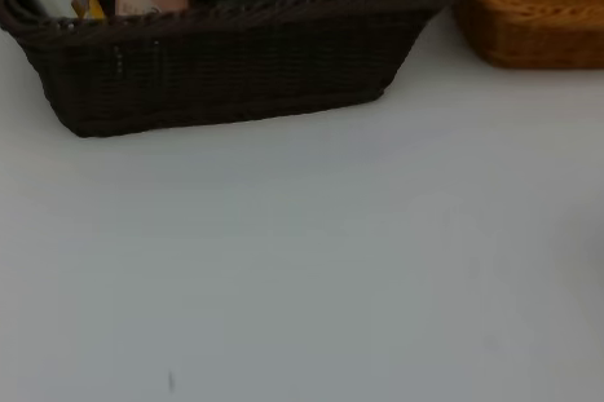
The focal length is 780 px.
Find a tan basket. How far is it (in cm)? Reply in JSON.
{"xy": [547, 40], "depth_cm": 45.8}
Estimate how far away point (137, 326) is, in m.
0.352
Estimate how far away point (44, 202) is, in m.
0.399
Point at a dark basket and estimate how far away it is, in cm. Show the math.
Location: (224, 74)
Opposite edges: (23, 50), (409, 50)
Size in the image = 409 − 23 = 386 px
Real size ≈ 19.9 cm
Distance from the camera = focal length × real size / size in the image = 780 × 19.9 / 386 = 40.2 cm
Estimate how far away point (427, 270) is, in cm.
38.4
